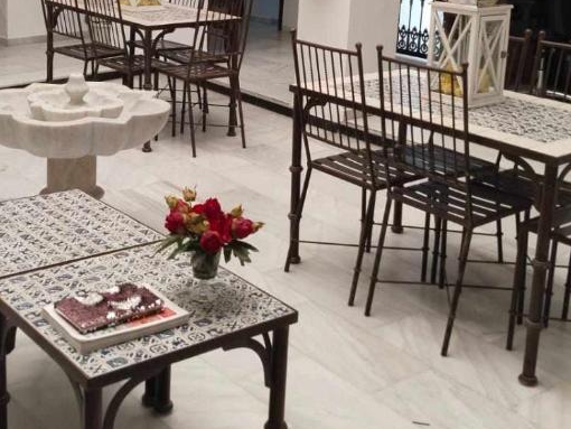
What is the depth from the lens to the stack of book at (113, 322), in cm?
214.3
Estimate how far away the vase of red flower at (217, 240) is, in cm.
230.5
